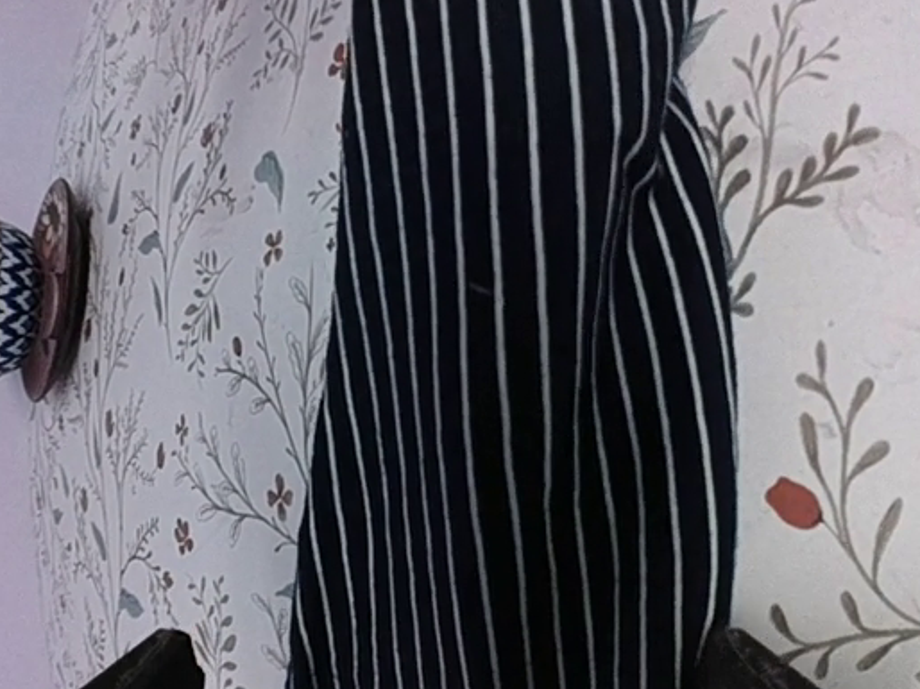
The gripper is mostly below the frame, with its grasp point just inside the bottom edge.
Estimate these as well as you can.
<question>How far to the left or right of where the gripper is pointing is the striped cloth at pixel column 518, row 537?</question>
<answer>15 millimeters right</answer>
<question>The striped cloth is how far from the camera?
(A) 70 millimeters (B) 128 millimeters</question>
<answer>(B)</answer>
